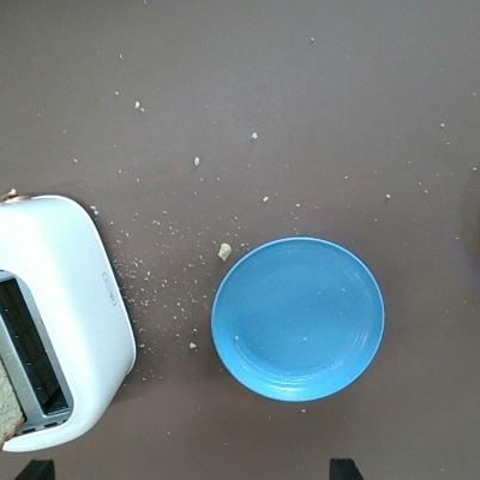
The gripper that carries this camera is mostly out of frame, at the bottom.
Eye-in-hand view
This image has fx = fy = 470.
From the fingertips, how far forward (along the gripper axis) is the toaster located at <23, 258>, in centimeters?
22.3 cm
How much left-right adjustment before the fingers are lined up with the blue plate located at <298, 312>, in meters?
right 0.097 m
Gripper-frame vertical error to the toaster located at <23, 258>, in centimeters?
up 7.1 cm
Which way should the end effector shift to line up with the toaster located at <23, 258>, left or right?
left
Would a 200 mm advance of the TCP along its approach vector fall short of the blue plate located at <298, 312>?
yes
